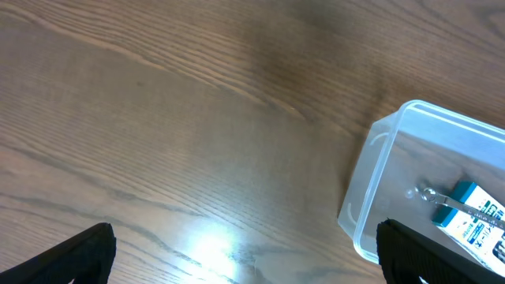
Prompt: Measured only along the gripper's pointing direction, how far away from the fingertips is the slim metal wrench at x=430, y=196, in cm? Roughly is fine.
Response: 23

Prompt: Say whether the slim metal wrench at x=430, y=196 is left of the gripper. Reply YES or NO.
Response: NO

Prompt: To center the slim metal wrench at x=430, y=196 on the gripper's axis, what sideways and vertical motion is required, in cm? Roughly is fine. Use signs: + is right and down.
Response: 26, 16

